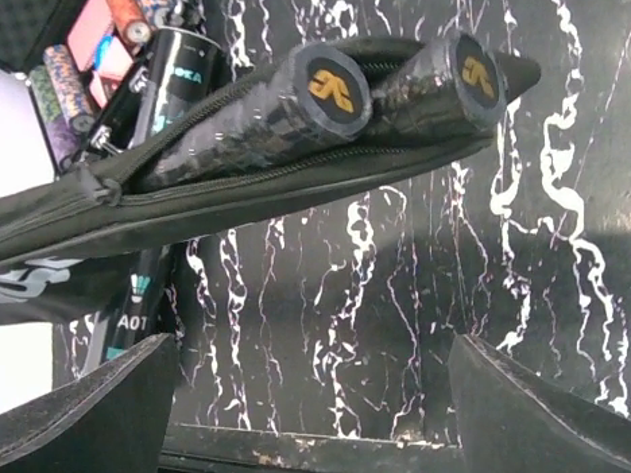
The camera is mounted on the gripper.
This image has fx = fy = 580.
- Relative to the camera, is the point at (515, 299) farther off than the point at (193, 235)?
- yes
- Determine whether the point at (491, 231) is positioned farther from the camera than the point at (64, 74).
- no
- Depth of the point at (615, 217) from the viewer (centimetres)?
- ~37.8 cm
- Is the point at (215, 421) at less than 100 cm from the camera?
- yes
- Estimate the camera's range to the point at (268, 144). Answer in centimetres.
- ~17.2 cm
